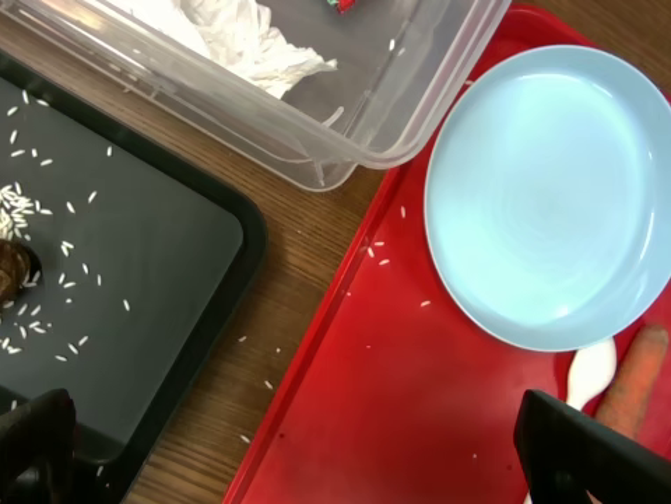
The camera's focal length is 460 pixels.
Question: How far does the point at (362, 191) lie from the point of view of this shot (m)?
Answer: Roughly 0.278m from the viewpoint.

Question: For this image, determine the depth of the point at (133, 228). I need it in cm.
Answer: That's 24.4cm.

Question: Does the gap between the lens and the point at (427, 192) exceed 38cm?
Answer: no

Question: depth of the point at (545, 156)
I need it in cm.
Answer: It's roughly 30.1cm from the lens.

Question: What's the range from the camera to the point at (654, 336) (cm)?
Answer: About 31.8cm from the camera.

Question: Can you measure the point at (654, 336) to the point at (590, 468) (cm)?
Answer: Approximately 29.8cm.

